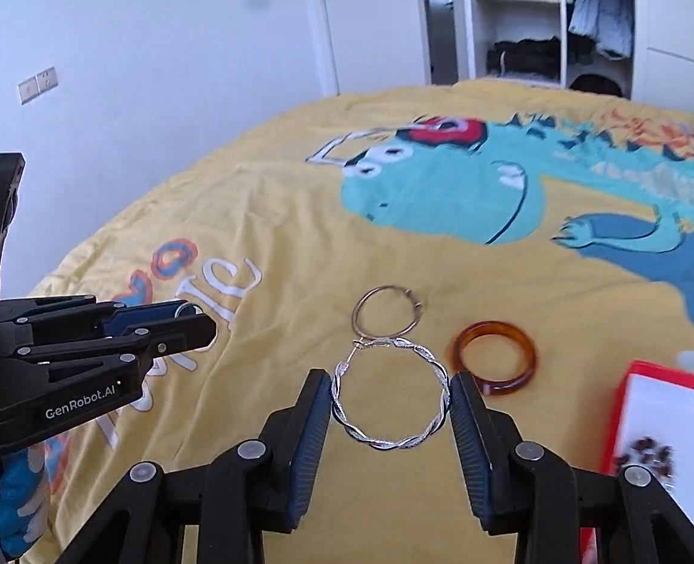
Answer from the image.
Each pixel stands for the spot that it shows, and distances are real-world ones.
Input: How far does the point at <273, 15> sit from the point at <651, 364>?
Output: Around 234.8 cm, point to point.
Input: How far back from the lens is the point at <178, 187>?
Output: 79.7 cm from the camera.
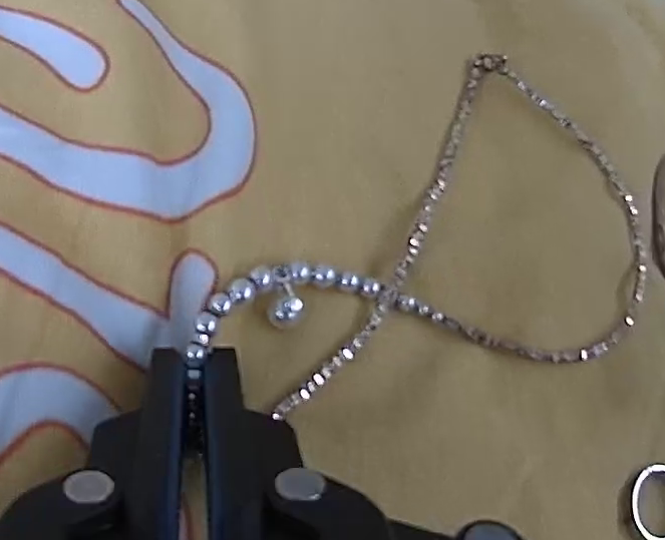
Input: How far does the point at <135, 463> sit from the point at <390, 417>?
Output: Around 5.5 cm, point to point.
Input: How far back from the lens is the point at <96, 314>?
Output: 11.0 cm from the camera.
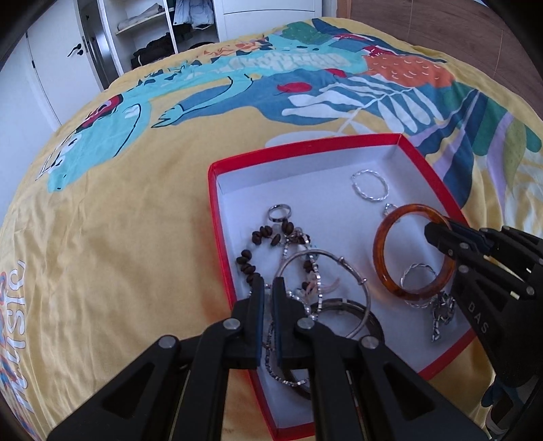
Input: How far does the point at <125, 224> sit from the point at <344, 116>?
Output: Around 30.8 cm, point to point.
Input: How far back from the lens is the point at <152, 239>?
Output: 17.5 cm from the camera.
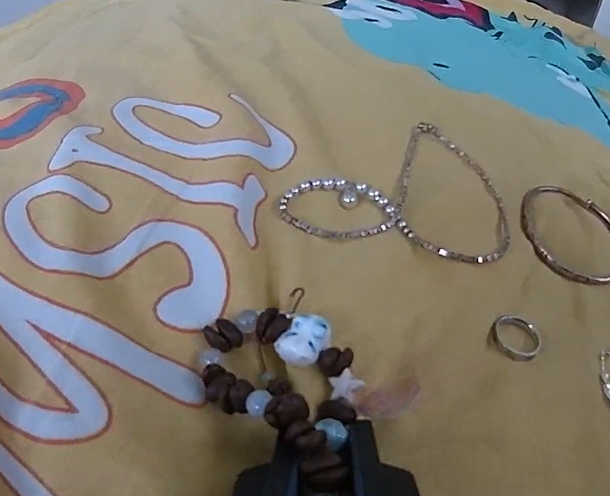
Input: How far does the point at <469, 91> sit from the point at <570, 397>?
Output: Around 25.0 cm, point to point.
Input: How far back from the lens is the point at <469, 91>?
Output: 30.3 cm from the camera.
